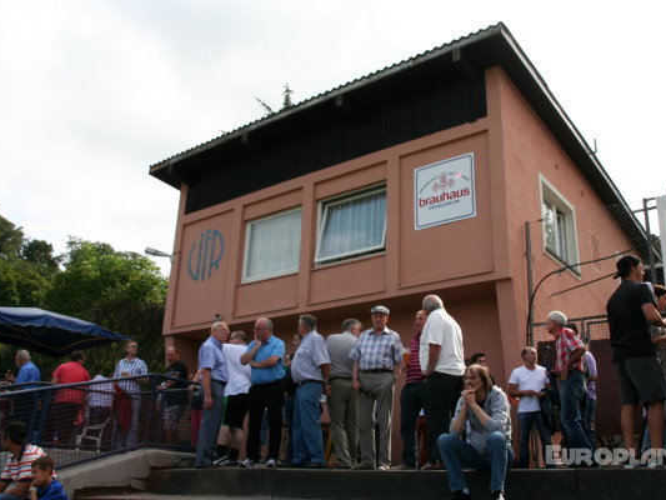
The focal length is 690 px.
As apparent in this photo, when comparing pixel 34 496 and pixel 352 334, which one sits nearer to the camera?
pixel 34 496

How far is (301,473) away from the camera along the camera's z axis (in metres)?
7.18

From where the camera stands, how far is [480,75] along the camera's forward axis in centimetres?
1179

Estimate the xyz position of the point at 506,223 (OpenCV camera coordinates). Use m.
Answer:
(2.66, -0.41, 10.55)

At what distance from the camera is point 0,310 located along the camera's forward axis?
11504mm

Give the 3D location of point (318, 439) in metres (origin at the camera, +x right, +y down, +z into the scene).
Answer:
(-0.17, 2.12, 7.77)

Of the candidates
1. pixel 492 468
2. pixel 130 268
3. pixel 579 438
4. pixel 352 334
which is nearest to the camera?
pixel 492 468

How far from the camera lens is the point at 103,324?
21.0 meters

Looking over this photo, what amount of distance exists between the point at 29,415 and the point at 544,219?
319 inches

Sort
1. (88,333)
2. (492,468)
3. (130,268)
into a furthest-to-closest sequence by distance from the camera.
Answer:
(130,268)
(88,333)
(492,468)

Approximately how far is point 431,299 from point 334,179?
6371 millimetres

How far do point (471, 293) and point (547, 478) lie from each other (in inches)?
215

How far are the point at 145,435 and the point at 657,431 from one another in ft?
20.8

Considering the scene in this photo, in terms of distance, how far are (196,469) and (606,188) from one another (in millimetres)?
11395

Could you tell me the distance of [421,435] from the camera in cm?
953

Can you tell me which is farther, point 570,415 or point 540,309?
point 540,309

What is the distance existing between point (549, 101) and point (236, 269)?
697cm

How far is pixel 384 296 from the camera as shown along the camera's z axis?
1166 cm

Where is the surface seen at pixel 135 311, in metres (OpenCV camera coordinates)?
(-5.82, 1.82, 20.55)

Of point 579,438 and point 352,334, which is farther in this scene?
point 352,334

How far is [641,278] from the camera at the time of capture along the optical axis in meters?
6.36

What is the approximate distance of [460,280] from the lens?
1077 cm

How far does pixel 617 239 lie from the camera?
1522 cm
